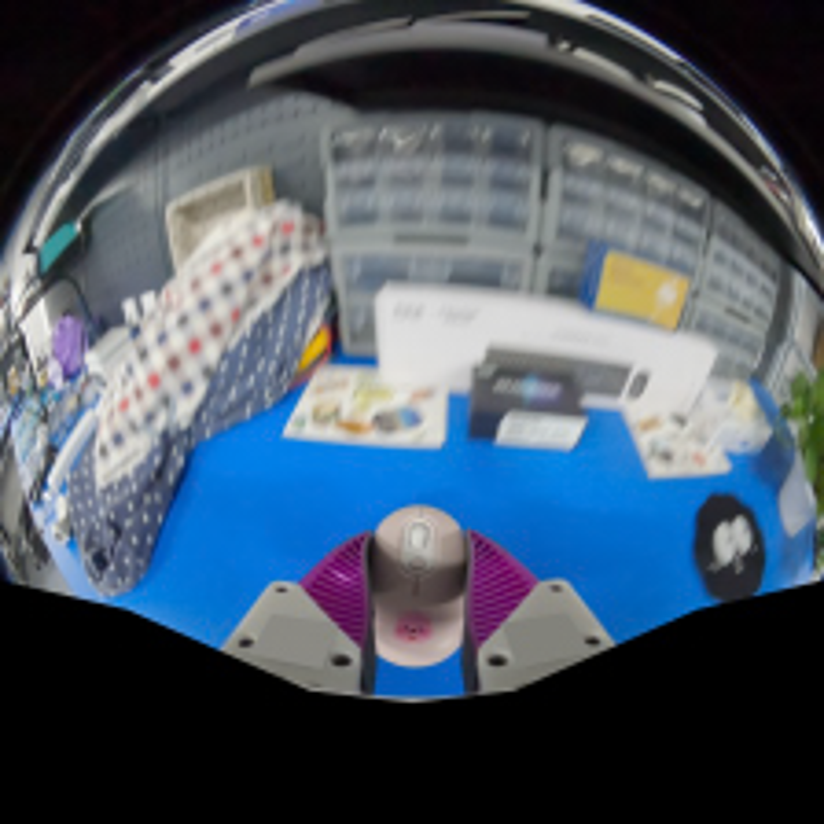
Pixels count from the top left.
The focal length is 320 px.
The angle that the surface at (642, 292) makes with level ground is 89 degrees.
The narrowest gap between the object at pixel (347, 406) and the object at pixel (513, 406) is 3.2 cm.
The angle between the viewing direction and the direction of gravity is 48 degrees.
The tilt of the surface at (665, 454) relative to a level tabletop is 0 degrees.
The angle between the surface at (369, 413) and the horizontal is 1 degree.
